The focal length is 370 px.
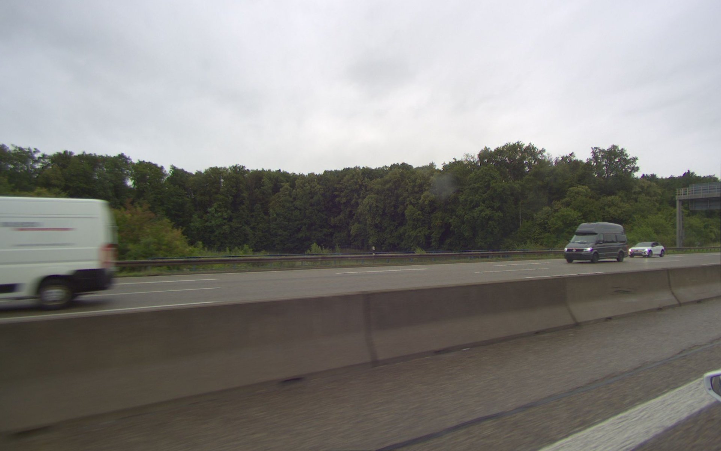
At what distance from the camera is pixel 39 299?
9035 mm

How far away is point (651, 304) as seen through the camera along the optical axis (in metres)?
7.68

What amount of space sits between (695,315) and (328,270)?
1419 cm

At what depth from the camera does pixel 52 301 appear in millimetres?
8553

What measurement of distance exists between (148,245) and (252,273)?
788 cm

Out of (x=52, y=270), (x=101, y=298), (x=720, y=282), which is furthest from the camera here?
(x=720, y=282)

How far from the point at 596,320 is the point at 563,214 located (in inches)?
3087

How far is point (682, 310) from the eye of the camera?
7.32 m

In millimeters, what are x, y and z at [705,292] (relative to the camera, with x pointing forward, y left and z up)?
(9054, -8383, -1512)

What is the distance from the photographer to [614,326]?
6030 millimetres

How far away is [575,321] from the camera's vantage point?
6.25m

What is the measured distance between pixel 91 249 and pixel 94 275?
59cm

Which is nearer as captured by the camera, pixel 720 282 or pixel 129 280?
pixel 129 280

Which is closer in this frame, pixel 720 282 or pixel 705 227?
pixel 720 282

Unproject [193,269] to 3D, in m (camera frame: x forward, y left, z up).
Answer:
(9.77, 4.49, -1.04)

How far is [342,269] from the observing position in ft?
61.7

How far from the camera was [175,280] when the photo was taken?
30.8ft

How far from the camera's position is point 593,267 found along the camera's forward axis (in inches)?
284

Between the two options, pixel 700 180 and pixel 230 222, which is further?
pixel 700 180

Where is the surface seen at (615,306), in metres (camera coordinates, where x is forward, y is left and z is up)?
(7.11, -4.85, -1.45)

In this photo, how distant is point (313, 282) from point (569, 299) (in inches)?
321

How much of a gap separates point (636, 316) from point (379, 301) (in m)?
5.55

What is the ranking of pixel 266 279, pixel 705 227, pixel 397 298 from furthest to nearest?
pixel 705 227 → pixel 266 279 → pixel 397 298
